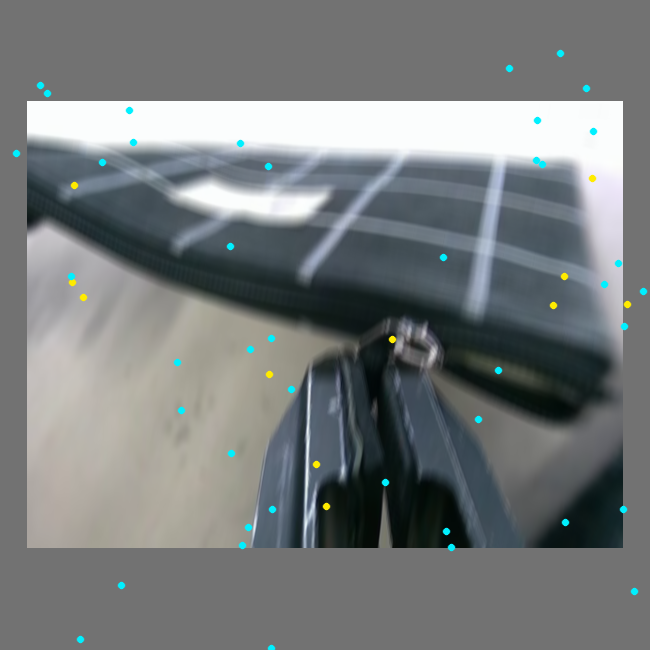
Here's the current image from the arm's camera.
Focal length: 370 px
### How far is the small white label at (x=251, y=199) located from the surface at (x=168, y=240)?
4.0 cm

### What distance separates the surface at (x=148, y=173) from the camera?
15.5 cm

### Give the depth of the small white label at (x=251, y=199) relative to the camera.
14.2 cm

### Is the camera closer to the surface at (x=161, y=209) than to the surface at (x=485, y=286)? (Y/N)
N

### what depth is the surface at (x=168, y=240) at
11.7 cm

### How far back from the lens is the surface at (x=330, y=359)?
8.8 cm

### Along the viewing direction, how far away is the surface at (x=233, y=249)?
11.1 cm

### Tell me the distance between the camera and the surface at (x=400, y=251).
10.6 cm

